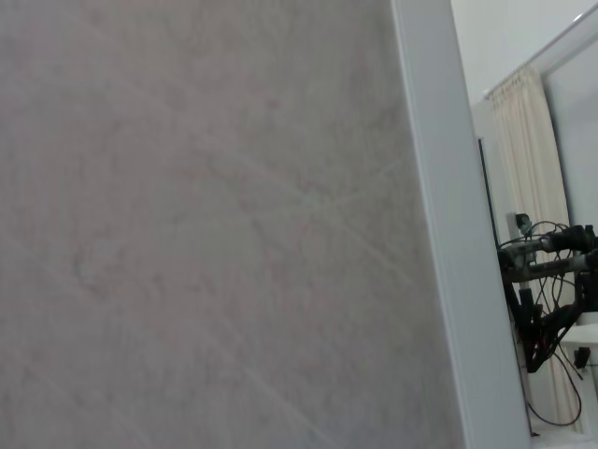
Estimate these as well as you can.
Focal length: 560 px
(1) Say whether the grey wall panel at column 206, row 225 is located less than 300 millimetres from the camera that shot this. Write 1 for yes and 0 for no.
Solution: 0
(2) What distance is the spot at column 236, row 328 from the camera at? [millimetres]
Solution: Roughly 470 millimetres from the viewpoint.
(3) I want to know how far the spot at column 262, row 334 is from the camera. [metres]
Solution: Maybe 0.471 metres.
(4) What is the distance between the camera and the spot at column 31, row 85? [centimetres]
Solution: Around 49.5 centimetres.
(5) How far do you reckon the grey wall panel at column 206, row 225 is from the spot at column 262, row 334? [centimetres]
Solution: Estimated: 10.3 centimetres.
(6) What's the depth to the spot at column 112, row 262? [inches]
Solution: Somewhere near 18.6 inches.
